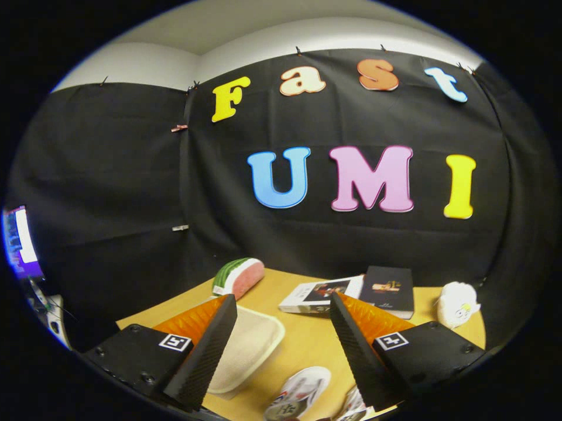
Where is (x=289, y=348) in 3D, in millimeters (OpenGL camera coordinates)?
(20, -437, -400)

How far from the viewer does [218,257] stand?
1.114m

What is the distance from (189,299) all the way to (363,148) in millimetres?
1052

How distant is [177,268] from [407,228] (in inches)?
50.68

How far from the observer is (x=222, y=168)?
40.69 inches

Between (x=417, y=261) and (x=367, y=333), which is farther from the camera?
(x=417, y=261)

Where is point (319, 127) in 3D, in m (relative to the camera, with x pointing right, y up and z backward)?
(0.174, 0.439, -0.789)

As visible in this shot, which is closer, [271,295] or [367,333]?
[367,333]

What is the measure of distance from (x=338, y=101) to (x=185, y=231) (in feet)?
4.040

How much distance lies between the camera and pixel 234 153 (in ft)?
3.296

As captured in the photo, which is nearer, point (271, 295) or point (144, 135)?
point (271, 295)

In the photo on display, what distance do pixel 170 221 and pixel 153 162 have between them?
459 millimetres

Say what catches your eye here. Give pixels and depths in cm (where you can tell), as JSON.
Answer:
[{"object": "storage box", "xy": [252, 345]}, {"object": "small white plush toy", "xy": [457, 304]}, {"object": "watermelon-patterned cushion", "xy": [239, 276], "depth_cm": 66.9}]

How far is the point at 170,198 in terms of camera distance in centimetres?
109.9

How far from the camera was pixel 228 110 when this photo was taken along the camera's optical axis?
0.982m

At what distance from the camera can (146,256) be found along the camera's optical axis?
881 millimetres

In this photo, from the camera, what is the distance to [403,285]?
0.479 metres

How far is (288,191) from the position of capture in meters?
0.903
